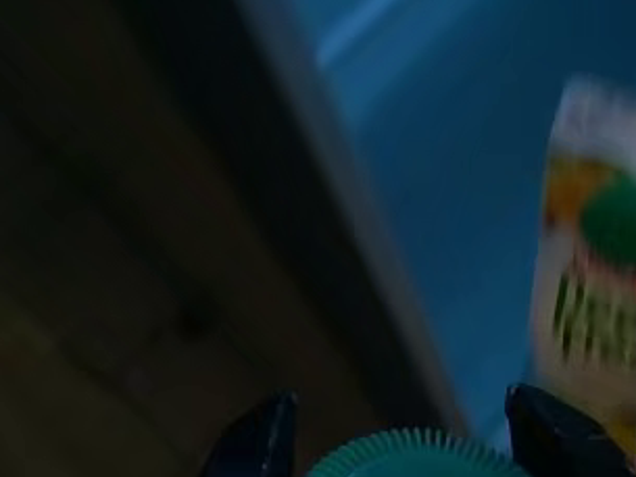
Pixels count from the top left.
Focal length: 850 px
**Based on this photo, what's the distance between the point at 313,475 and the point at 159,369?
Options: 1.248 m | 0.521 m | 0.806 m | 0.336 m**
0.806 m

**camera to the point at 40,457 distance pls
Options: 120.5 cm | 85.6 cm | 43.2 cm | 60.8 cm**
85.6 cm

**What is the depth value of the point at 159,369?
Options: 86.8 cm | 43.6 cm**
86.8 cm

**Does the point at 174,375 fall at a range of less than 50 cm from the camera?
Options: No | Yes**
No

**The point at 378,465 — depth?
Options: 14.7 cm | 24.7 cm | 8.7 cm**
8.7 cm

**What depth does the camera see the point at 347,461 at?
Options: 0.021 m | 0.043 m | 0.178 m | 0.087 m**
0.087 m

